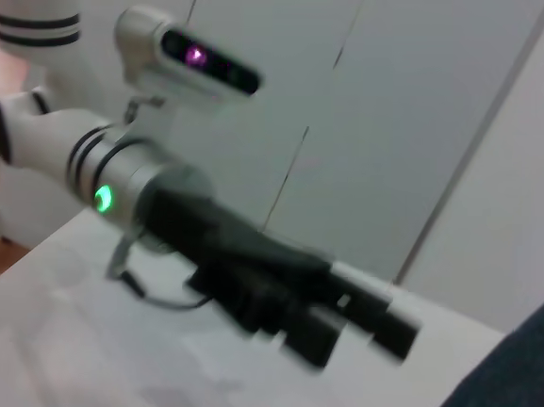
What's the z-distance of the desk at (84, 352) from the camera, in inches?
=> 16.0 inches
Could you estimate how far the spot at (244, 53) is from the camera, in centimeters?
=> 135.5 centimeters
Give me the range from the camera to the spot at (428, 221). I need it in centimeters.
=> 140.9 centimeters
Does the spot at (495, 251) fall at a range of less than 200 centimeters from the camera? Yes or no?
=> yes
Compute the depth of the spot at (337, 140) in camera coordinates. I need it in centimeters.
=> 138.8 centimeters
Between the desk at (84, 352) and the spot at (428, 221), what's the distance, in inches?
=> 44.5 inches
